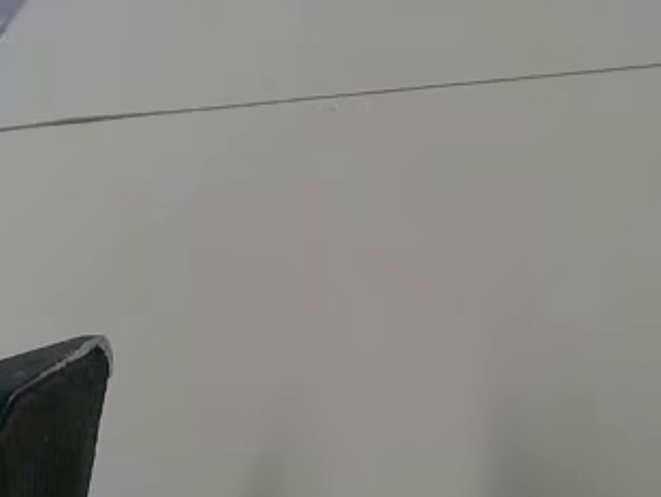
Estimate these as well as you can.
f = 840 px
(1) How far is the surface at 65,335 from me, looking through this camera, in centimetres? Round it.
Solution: 18 centimetres.
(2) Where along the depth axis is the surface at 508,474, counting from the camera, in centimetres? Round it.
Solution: 14 centimetres.
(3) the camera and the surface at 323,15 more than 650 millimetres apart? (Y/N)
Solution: N.
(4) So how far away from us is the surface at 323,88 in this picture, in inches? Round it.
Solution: 9 inches.
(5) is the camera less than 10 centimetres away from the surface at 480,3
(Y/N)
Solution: N.
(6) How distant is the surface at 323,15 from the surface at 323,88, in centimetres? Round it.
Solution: 4 centimetres.
